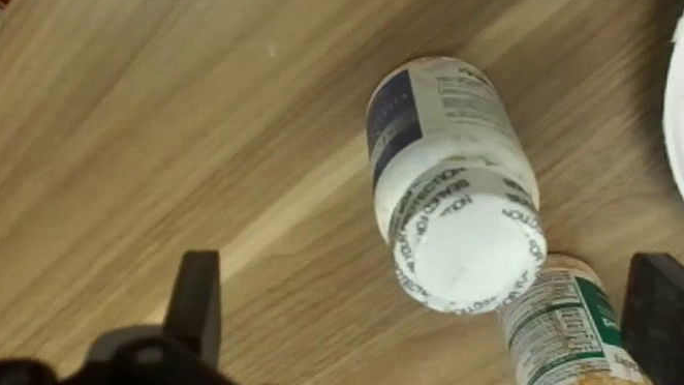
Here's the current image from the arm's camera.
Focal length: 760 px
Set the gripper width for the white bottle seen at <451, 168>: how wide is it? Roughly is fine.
Roughly 4 centimetres.
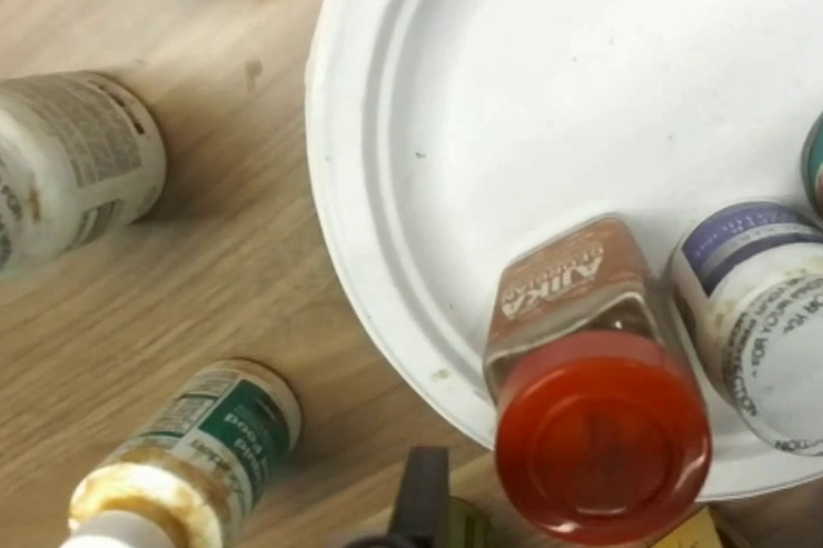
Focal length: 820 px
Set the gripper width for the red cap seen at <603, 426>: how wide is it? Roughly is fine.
Roughly 4 centimetres.
